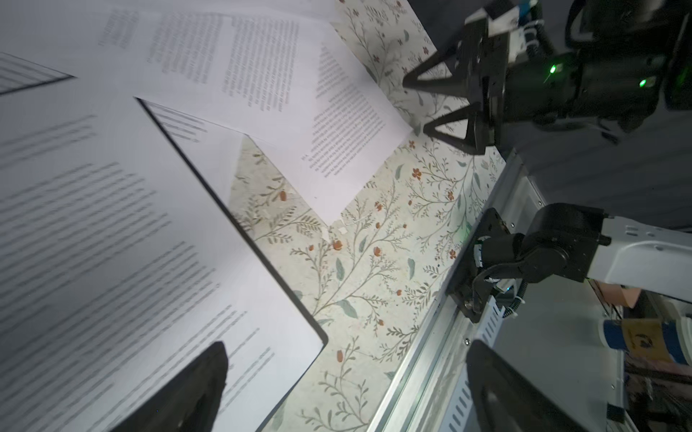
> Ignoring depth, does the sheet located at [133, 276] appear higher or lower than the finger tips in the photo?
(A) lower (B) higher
B
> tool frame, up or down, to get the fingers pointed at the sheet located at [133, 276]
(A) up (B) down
B
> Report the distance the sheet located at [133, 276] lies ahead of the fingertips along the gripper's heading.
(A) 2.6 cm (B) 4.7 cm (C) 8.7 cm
C
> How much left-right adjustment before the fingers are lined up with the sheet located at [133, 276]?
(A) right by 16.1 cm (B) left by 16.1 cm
B
